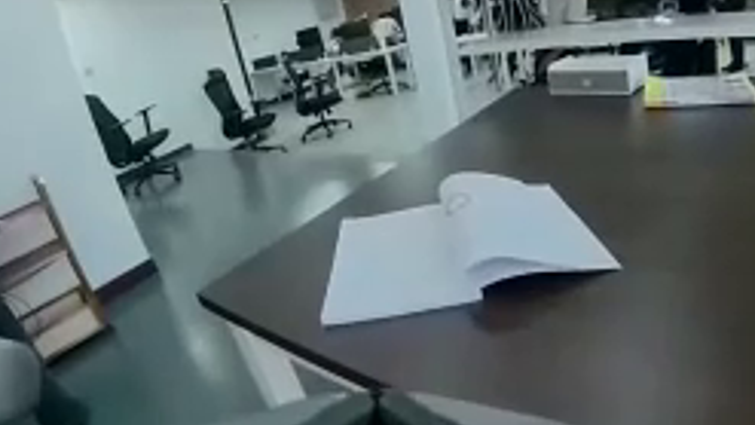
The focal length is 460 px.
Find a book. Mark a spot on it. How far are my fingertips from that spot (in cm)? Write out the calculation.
Where the fingertips would meet: at (349, 389), depth ≈ 10.7 cm
Book: at (490, 227), depth ≈ 55.2 cm
Ahead = object depth - fingertip depth = 55.2 - 10.7 = 44.5 cm
Right of the fingertips ≈ 14.4 cm
Down from the fingertips ≈ 1.5 cm
Straight-line distance = √(ahead² + right² + down²) = √(44.5² + 14.4² + 1.5²) = 46.8 cm
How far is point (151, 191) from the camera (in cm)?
410.2
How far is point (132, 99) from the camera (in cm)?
449.5
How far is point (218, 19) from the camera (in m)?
5.353
